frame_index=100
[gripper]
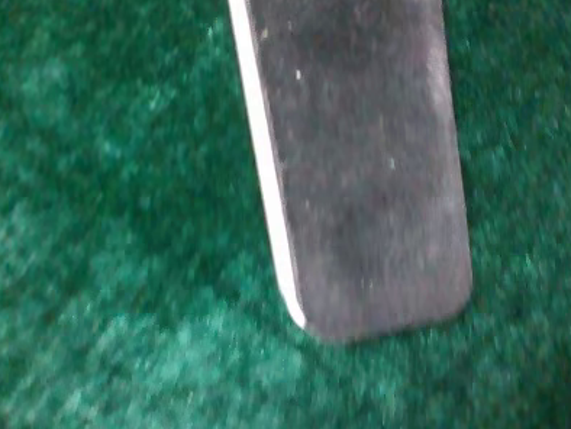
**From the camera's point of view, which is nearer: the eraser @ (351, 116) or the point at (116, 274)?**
the eraser @ (351, 116)

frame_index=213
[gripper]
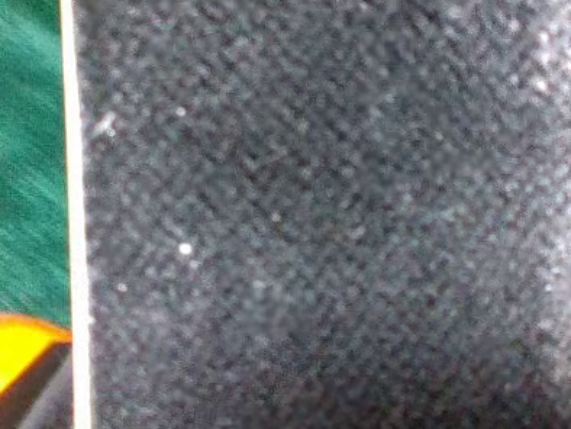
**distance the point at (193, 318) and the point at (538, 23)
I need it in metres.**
0.041 metres

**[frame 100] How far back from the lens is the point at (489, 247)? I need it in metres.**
0.300 metres

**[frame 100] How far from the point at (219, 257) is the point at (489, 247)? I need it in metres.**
0.091 metres

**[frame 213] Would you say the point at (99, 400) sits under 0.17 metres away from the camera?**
yes

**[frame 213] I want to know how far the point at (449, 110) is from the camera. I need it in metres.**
0.078 metres

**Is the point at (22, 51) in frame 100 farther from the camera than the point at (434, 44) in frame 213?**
yes

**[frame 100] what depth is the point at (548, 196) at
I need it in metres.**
0.297 metres

